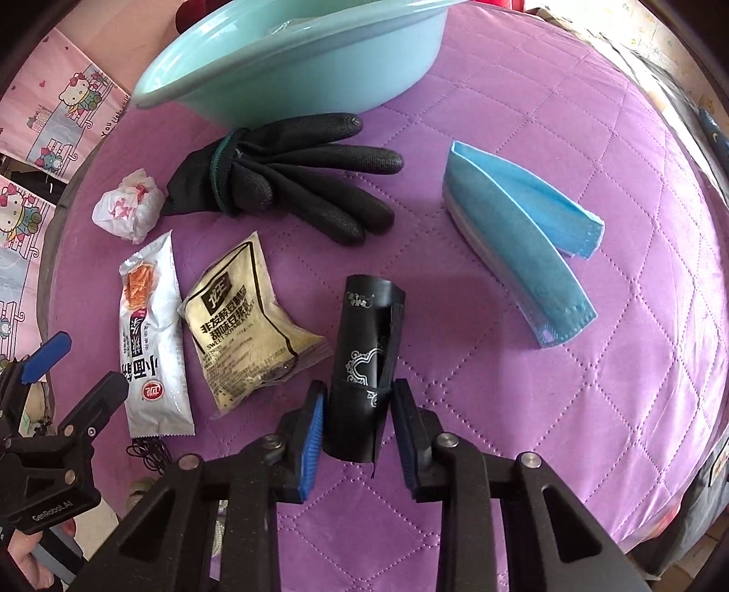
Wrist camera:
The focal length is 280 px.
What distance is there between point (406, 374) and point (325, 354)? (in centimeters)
4.0
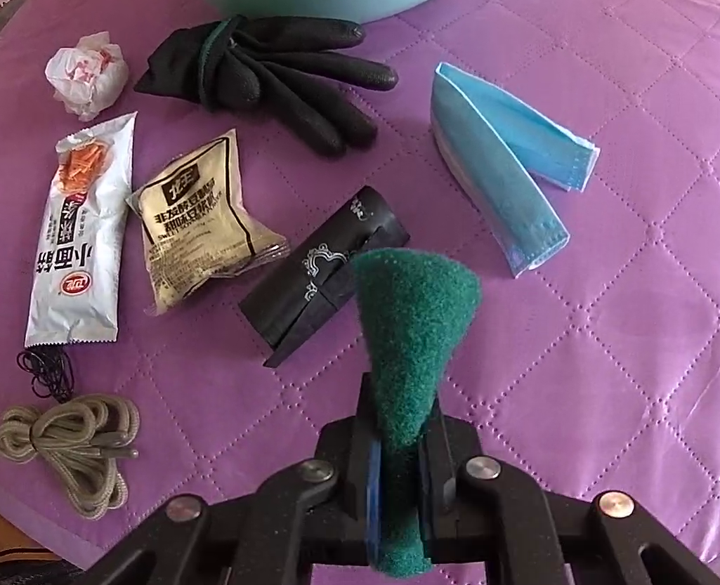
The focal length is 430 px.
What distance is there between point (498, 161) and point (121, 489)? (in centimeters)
23.8
